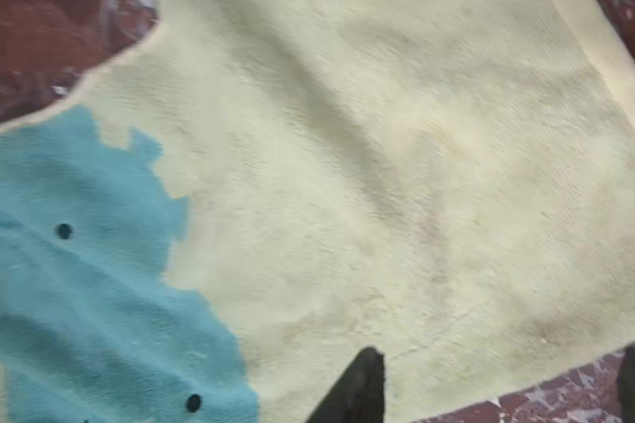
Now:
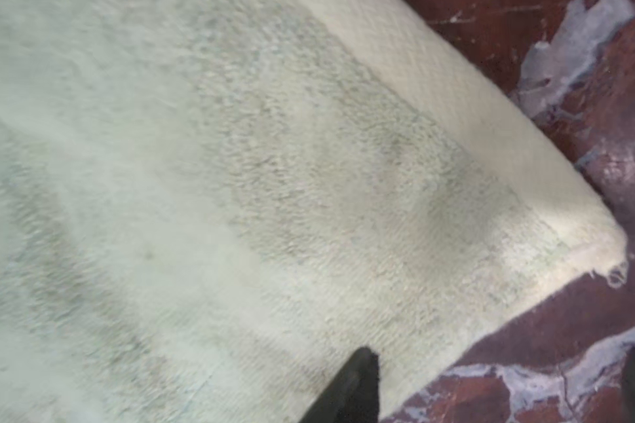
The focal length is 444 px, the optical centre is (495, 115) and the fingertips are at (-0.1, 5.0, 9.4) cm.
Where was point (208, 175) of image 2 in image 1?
[546, 184]
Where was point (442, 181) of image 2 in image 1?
out of view
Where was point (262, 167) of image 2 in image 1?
[572, 189]
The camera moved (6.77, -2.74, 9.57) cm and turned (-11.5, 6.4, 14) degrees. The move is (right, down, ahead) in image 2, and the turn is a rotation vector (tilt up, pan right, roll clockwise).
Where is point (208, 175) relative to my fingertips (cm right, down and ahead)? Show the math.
Match in image 1: (546, 184)
Lens distortion: small
Without the rotation = (546, 184) rotated by (11.5, -6.4, -14) degrees = (500, 87)
Disparity in x = 500 - 208 = 292 px
Pixels from centre = 500 - 495 = 5 px
Depth = (focal length * move right - pixels from centre * move ahead) / disparity = (444 * 6.77 - 5 * 9.57) / 292 = (3005.88 - 47.85) / 292 = 2958.03 / 292 = 10.1 cm
Right of the camera = (x - centre x) * depth / focal length = (208 - 495) * 10.1 / 444 = -6.5 cm
Down from the camera = (y - centre y) * depth / focal length = (175 - 115) * 10.1 / 444 = 1.4 cm
Offset = (right, down, depth) - fingertips = (-6.5, 1.4, 10.1) - (-0.1, 5.0, 9.4) = (-6.4, -3.6, 0.7) cm
Between the fingers? no
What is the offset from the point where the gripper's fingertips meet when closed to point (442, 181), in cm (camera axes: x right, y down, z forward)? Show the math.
Match in image 1: out of view, so can't triangulate
Estimated depth ~ 11.1 cm
Right of the camera ~ -1.3 cm
Down from the camera ~ 1.5 cm
Offset = (right, down, depth) - fingertips = (-1.3, 1.5, 11.1) - (-0.1, 5.0, 9.4) = (-1.2, -3.5, 1.7) cm
Between the fingers? no
